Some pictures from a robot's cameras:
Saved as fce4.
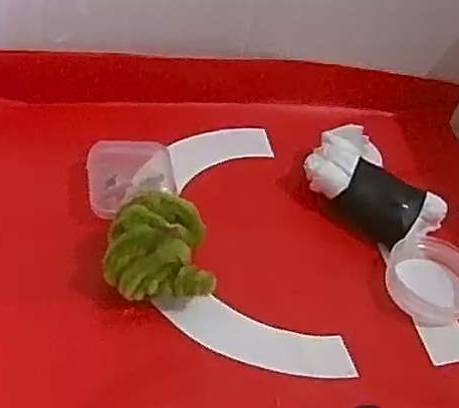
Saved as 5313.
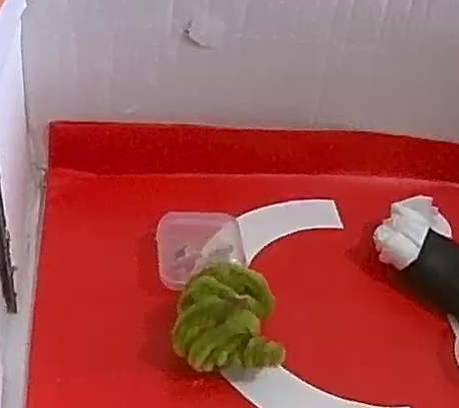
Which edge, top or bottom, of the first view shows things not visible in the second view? Bottom.
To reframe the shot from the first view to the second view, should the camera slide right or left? Left.
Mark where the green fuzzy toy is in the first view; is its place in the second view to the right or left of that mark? Right.
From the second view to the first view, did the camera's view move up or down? Down.
